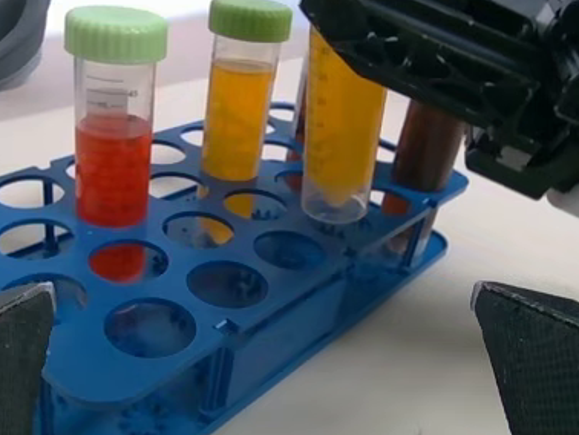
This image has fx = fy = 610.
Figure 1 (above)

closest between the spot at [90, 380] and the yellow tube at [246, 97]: spot at [90, 380]
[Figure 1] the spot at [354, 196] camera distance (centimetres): 25.2
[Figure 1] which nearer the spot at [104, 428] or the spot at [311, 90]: spot at [104, 428]
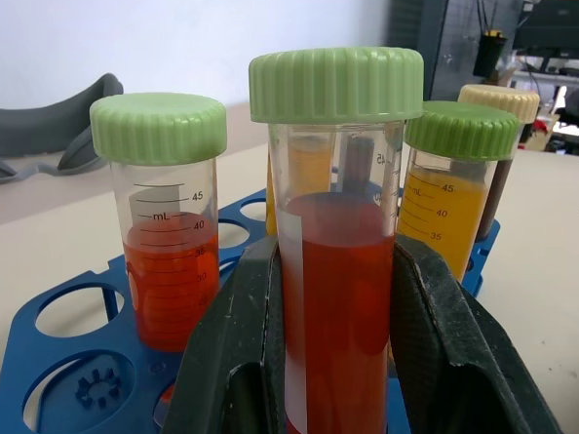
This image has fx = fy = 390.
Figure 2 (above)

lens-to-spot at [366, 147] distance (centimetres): 7.1
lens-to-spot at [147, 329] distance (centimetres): 13.0
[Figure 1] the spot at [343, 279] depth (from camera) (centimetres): 24.4
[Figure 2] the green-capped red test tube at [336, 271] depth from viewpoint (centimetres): 7.5
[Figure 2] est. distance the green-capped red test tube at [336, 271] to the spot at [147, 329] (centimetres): 8.3
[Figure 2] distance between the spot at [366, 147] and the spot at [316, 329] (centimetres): 3.8
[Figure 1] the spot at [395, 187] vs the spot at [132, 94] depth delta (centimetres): 9.6
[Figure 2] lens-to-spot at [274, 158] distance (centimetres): 7.8
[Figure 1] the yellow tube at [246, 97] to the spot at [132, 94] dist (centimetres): 6.6
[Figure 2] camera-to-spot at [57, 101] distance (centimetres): 45.5
